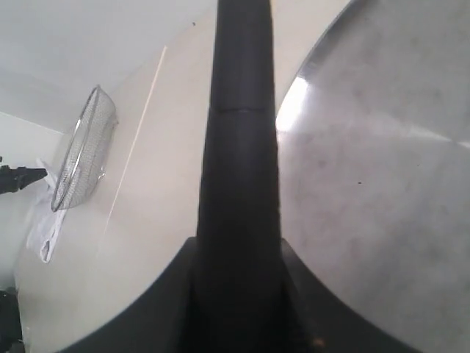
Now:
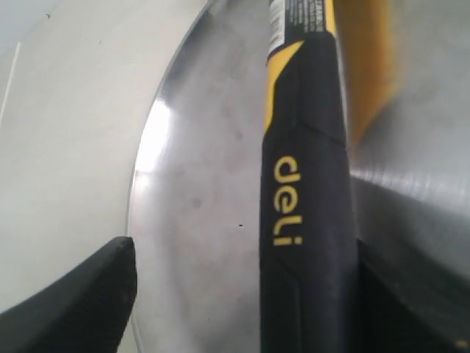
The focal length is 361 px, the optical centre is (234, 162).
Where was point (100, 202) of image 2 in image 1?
hidden
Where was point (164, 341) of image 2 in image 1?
hidden
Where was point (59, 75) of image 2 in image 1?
[202, 70]
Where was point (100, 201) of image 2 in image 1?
hidden
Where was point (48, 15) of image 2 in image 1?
[194, 23]
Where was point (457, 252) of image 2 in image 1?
out of view
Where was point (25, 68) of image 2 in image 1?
[169, 66]
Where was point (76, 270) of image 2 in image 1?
on the gripper
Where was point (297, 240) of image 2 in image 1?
moved
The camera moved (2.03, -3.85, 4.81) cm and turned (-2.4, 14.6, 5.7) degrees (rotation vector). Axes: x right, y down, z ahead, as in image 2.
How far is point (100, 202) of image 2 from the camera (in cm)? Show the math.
Match in image 1: hidden, so can't triangulate
Depth by eye ~ 29.6 cm
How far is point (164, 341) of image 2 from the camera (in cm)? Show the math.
Match in image 1: hidden, so can't triangulate
Depth by eye ~ 19.7 cm
